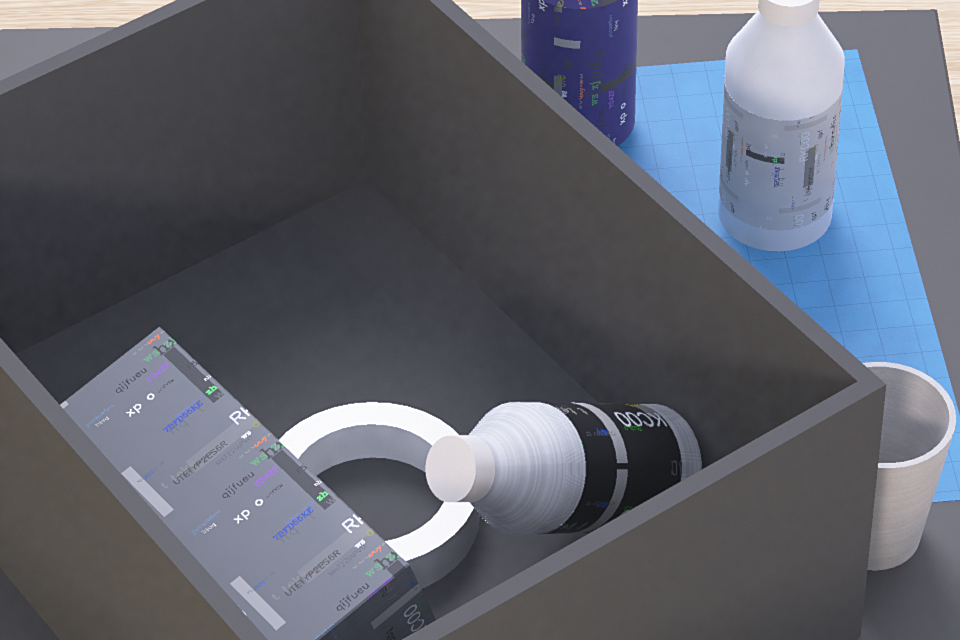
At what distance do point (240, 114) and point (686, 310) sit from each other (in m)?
0.28

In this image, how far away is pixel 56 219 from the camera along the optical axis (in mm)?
1682

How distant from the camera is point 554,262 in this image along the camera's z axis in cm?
166.5

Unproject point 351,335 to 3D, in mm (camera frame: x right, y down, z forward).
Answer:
(-65, 8, 1728)

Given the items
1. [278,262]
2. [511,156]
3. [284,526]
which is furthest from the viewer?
[278,262]

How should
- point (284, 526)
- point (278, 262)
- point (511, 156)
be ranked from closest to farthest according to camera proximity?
1. point (284, 526)
2. point (511, 156)
3. point (278, 262)

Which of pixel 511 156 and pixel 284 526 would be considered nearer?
pixel 284 526

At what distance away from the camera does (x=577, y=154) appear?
1.59 metres

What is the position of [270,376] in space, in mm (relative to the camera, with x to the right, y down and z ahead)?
(-105, 28, 1709)

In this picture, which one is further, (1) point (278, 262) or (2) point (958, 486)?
(1) point (278, 262)

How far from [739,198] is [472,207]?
0.14m

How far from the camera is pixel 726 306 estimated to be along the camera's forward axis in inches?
60.59

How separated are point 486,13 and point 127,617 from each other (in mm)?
1478

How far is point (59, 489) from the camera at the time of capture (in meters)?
1.49

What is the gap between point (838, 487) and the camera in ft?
4.91

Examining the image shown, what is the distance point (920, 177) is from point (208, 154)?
380mm

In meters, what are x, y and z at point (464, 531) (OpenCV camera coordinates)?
(-0.007, 0.100, 1.611)

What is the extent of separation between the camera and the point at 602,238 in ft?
5.29

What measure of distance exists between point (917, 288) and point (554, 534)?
9.91 inches

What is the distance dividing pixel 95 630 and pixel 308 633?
0.12 m

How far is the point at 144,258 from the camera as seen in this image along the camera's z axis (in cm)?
173.9

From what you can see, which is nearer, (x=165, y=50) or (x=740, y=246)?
(x=165, y=50)

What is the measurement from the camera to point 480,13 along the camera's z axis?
290.8 cm
